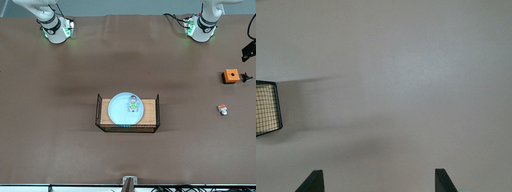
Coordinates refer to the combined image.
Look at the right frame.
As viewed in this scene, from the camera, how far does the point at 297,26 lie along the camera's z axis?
0.638 meters

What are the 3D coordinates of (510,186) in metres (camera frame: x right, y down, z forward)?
(0.426, 0.305, 0.602)

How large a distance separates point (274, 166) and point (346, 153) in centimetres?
26.0

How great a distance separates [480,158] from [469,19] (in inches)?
17.94

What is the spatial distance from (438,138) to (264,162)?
601 mm

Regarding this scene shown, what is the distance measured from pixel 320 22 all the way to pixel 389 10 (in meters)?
0.229

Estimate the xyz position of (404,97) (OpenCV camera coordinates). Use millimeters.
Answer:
(68, 7, 618)

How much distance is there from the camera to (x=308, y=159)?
64.8cm

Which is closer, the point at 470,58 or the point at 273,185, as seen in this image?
the point at 470,58

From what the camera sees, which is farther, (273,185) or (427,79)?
(273,185)

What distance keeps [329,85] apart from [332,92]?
0.081 feet

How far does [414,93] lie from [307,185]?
52.0 centimetres

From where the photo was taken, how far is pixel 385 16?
61.5 cm

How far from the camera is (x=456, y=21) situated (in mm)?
599

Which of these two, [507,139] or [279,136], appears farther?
[279,136]

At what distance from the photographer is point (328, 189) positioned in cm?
64.7

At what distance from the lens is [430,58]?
0.609 metres

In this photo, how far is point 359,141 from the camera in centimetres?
63.4

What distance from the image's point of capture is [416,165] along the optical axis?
0.622 m

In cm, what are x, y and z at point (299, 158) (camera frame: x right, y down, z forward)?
(-28.9, 21.5, 65.0)

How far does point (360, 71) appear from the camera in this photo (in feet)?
2.057
